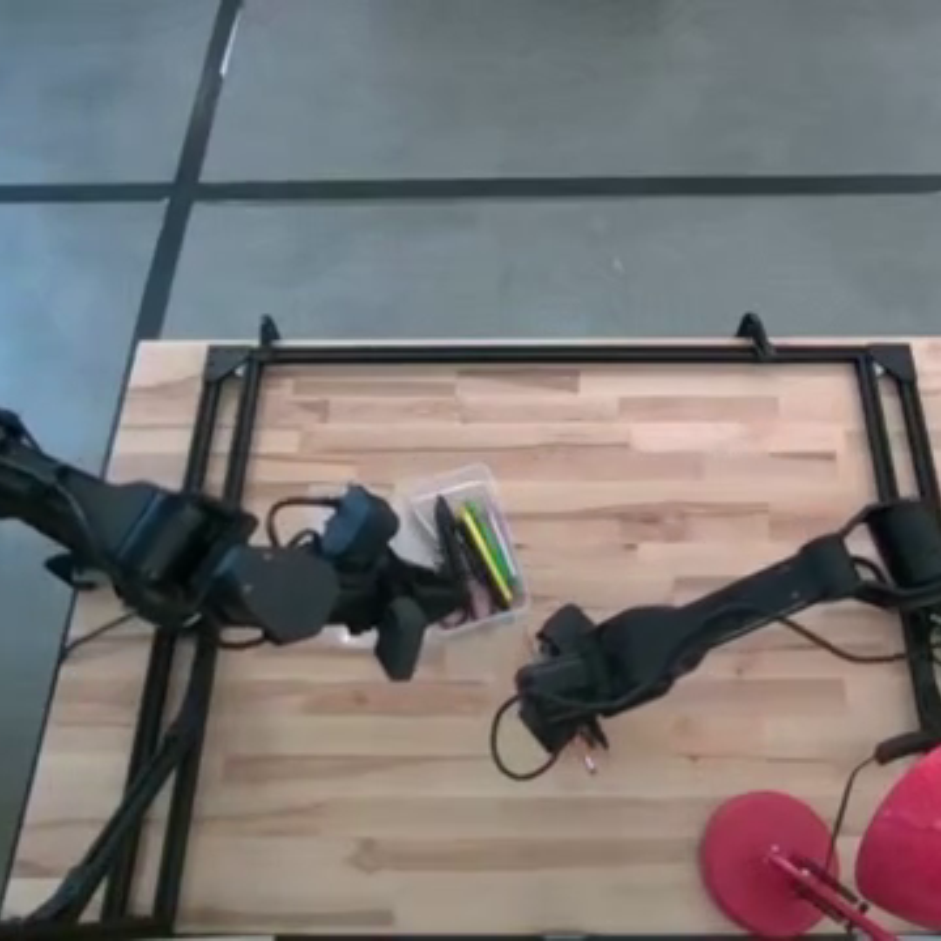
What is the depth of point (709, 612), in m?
0.720
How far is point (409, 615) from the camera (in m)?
0.598
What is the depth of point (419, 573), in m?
0.711
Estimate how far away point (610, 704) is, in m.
0.763
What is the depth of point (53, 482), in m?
0.611
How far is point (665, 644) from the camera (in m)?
0.731
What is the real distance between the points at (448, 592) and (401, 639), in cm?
10.0
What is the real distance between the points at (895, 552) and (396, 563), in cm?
41.8
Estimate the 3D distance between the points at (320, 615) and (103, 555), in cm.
15.6
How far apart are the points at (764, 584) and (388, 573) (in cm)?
31.6
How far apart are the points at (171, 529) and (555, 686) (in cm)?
36.9
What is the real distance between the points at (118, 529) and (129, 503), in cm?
2.1
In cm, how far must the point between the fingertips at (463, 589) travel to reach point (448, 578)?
1.6
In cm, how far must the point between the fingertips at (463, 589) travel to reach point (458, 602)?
2.2
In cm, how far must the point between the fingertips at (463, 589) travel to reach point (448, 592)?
3.3
